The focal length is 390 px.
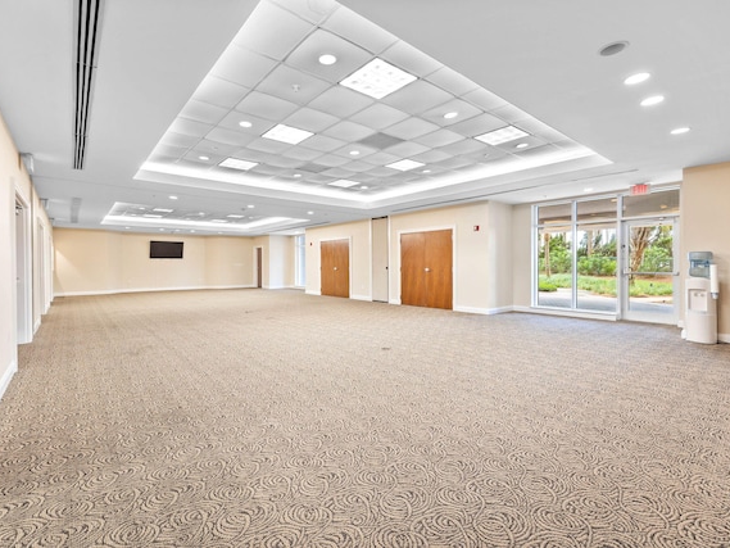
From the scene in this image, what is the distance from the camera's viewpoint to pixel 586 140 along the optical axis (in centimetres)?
503

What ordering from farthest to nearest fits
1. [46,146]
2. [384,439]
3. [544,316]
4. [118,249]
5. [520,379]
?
[118,249] → [544,316] → [46,146] → [520,379] → [384,439]

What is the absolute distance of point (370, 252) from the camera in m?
12.5

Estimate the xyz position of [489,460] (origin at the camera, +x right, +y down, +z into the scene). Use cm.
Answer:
(77, 115, 242)

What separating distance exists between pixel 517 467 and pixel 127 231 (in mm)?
17243

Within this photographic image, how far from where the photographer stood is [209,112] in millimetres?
4610

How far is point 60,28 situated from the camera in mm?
2534

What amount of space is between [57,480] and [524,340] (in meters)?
5.77

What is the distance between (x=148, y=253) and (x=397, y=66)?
1634 cm

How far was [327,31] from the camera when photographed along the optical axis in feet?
10.1

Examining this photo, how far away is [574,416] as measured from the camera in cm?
311

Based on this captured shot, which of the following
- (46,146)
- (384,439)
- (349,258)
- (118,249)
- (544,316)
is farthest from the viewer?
(118,249)

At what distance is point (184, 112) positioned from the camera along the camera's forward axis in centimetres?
460

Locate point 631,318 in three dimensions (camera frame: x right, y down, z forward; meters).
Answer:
(5.47, 0.92, 8.13)

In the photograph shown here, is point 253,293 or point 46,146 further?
point 253,293

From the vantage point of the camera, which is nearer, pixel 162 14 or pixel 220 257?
pixel 162 14

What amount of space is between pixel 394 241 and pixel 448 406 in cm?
838

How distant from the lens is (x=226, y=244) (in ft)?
60.3

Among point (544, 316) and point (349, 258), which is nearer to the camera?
point (544, 316)

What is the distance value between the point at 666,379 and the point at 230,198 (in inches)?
324

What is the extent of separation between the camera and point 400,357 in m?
5.00

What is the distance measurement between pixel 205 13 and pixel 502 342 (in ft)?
17.8

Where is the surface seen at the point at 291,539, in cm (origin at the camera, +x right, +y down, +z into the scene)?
(-33, 117, 169)
